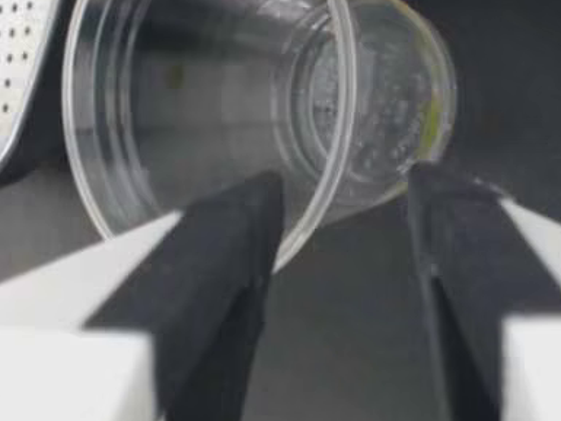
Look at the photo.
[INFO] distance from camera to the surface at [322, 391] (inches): 10.8
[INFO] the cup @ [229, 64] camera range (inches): 10.1
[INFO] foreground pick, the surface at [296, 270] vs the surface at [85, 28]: surface at [85, 28]
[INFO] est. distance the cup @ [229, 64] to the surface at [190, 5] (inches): 0.9
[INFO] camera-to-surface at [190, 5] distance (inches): 9.4
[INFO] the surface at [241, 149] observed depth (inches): 10.5
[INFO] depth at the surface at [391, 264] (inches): 10.2
